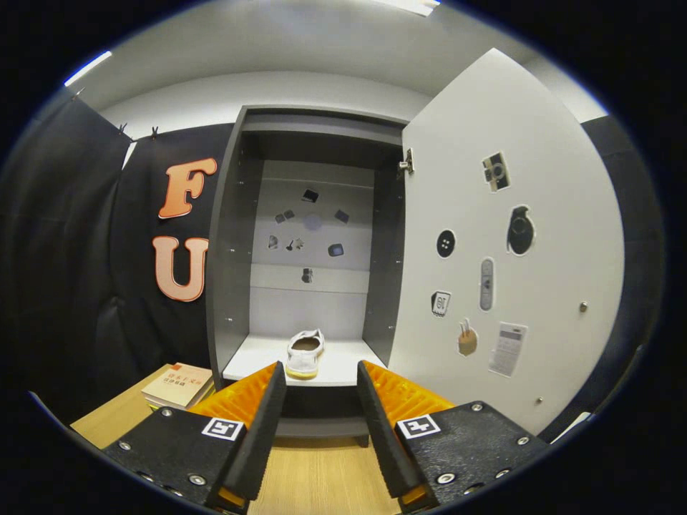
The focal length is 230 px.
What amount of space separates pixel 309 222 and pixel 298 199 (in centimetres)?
9.1

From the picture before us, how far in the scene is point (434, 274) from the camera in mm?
313

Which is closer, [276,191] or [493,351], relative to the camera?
[493,351]

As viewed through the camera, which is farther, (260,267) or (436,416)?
(260,267)

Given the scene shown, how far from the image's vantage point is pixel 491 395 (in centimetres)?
15.3

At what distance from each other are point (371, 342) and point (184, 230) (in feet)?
2.703

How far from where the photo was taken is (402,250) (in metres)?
0.463

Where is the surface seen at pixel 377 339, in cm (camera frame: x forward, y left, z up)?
(54.7, -8.8, -23.2)

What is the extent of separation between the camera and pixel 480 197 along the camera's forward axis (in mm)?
222

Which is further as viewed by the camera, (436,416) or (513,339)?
(513,339)

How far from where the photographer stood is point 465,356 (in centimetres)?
21.5

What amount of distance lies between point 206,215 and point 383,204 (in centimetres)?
65.9

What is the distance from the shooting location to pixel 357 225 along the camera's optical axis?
0.705 meters

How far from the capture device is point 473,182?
0.231m

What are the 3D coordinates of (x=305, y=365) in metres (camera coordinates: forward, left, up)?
(0.389, 0.066, -0.231)

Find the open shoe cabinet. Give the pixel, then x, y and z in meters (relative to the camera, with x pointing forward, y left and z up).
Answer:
[230,236], at (0.416, 0.217, 0.049)

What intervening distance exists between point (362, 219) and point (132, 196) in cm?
102.6

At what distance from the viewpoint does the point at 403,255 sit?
0.456 meters
